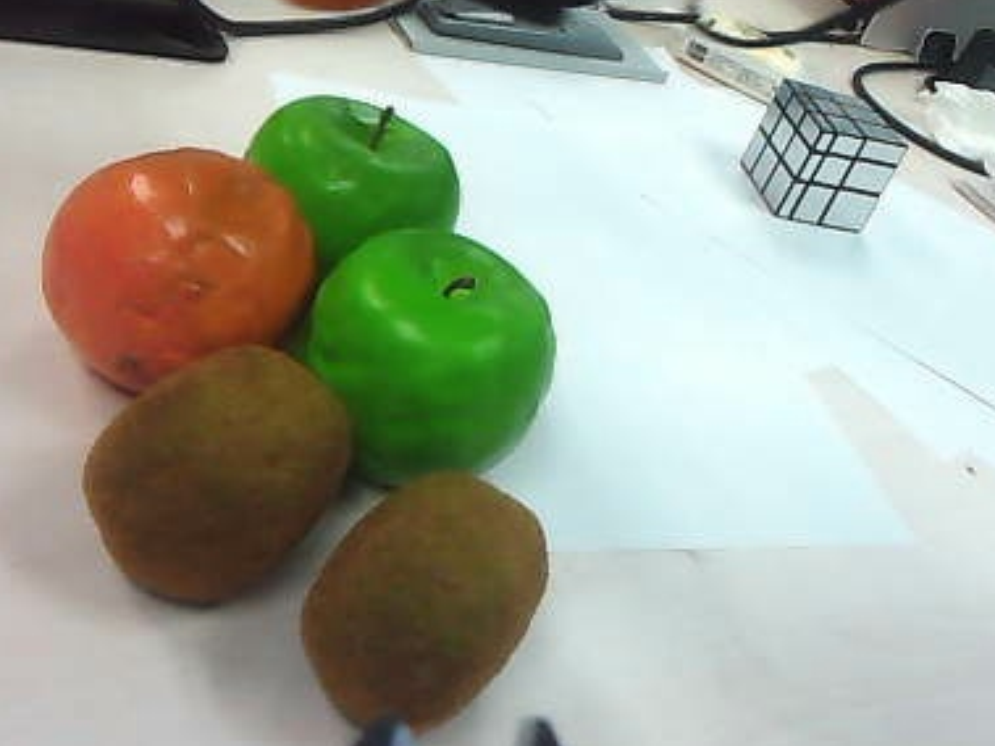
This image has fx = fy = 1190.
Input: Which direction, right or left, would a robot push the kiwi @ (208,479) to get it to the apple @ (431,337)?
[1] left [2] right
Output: [2]
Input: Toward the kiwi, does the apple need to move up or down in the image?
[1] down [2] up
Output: [1]
